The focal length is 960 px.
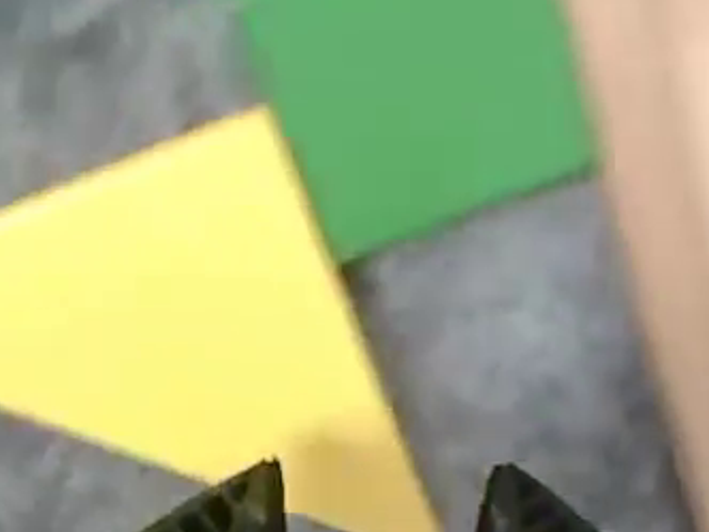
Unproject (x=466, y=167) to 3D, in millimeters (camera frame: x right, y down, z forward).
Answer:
(14, -12, 118)

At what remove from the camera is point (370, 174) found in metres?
0.118

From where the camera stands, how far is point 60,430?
136 mm

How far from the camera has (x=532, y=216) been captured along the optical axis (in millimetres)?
131

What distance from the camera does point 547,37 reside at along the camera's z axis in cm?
11.4

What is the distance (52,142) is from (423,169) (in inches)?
1.86

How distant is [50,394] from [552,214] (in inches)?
2.82

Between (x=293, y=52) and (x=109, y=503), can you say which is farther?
(x=109, y=503)

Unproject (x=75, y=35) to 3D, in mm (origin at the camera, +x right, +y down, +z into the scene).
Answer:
(-34, -28, 120)

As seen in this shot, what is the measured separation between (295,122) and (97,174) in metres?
0.026

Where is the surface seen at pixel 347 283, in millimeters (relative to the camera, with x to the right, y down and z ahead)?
(-1, 2, 132)

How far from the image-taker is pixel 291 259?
122mm

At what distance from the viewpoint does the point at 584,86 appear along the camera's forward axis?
0.116m

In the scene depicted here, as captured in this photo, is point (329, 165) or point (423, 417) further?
point (423, 417)

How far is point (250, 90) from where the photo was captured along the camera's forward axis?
0.405 ft

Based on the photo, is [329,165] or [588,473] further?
[588,473]

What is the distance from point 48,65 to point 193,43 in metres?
0.018

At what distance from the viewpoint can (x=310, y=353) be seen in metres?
0.127

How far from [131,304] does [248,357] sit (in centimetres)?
1.7

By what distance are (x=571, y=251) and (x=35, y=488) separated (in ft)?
0.275

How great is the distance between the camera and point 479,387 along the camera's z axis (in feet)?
0.453
